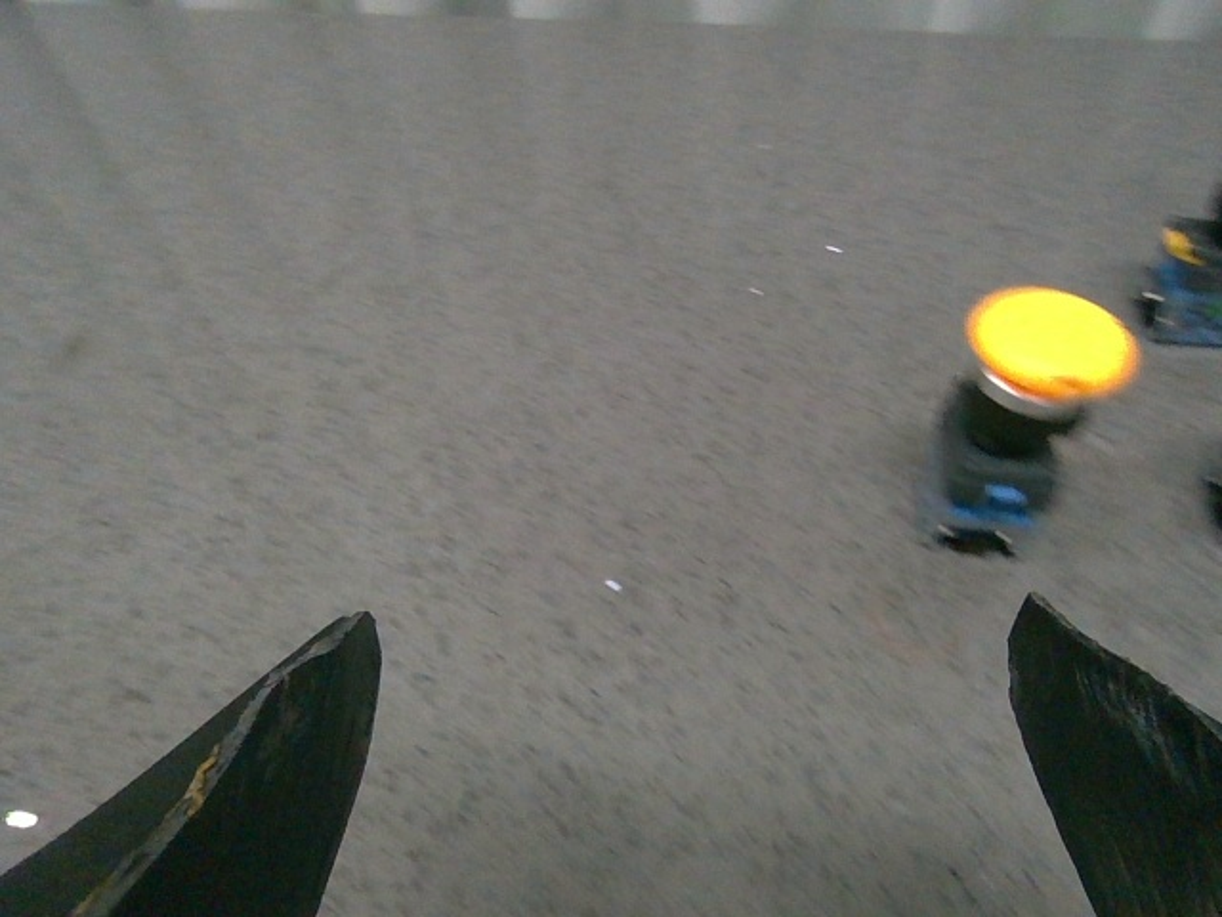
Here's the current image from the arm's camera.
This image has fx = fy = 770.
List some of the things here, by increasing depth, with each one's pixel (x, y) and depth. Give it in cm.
- small robot with orange top: [1045, 356], 19.6 cm
- small blue black robot: [991, 470], 22.0 cm

